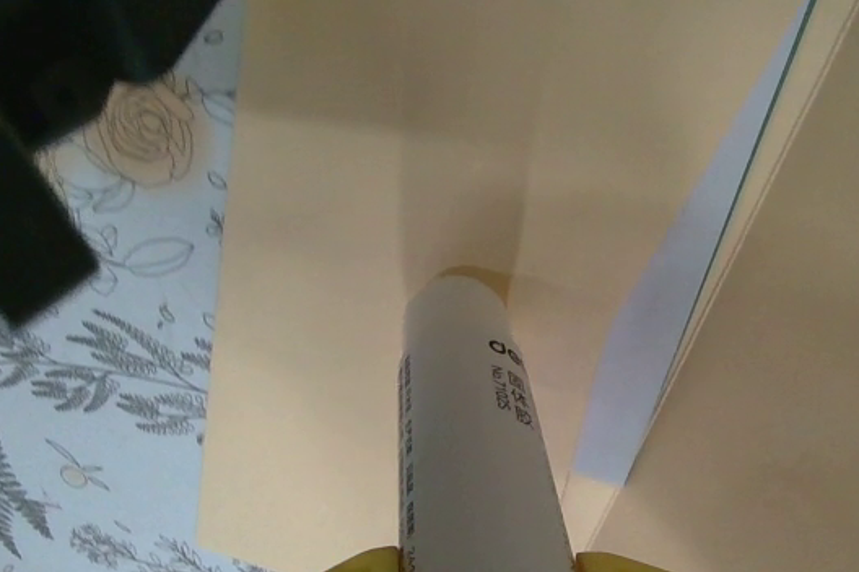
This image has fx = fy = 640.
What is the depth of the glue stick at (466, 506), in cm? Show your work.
Real size: about 2.2 cm
Edge pixels: (401, 509), (559, 503)
Apparent size = sqrt((559 - 401)^2 + (509 - 503)^2) = 158 px
Depth = focal length * real size / apparent size = 640 * 2.2 / 158 = 8.9 cm
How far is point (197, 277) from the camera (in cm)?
15.5
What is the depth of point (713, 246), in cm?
13.0
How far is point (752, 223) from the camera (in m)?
0.127
